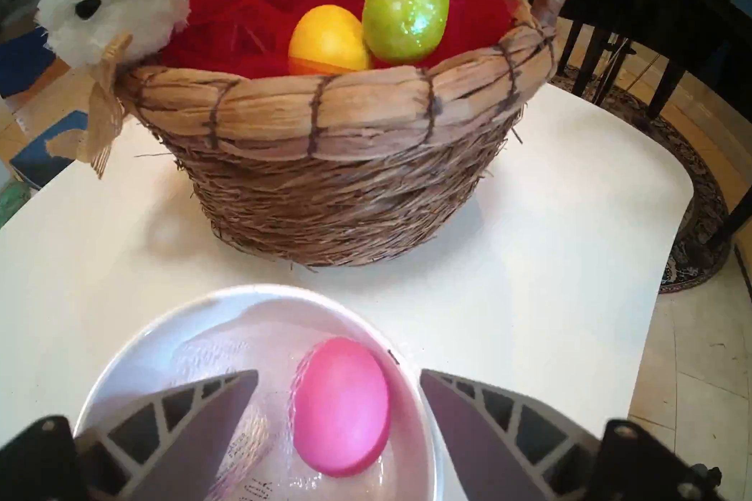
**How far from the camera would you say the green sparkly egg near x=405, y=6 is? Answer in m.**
0.120

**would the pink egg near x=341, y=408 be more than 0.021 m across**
yes

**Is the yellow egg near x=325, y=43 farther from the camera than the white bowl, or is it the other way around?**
yellow egg

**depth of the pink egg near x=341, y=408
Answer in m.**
0.123

